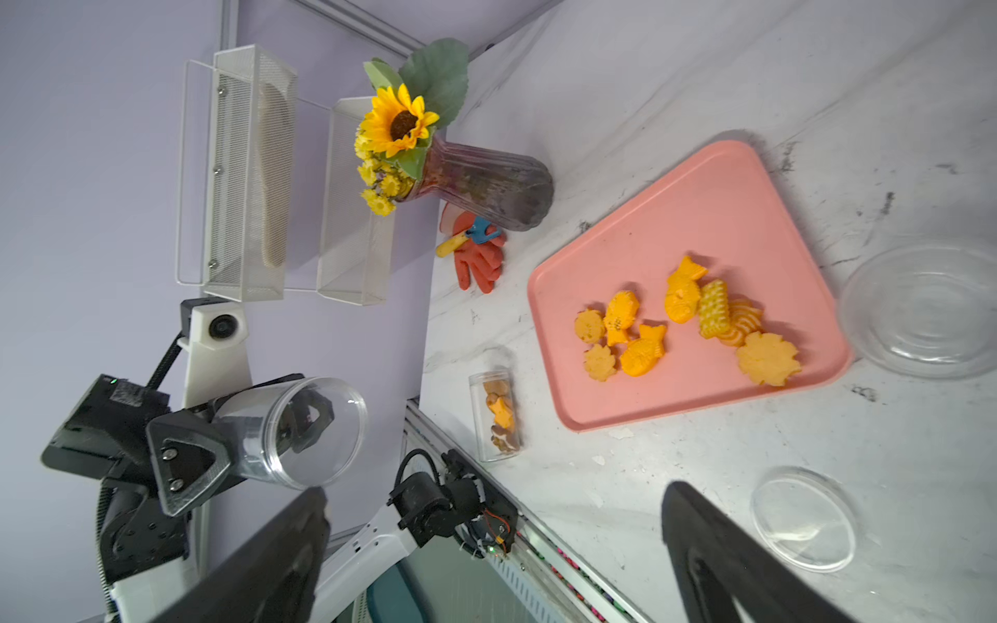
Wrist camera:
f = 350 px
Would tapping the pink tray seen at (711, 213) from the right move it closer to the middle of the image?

yes

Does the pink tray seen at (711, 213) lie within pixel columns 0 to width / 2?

no

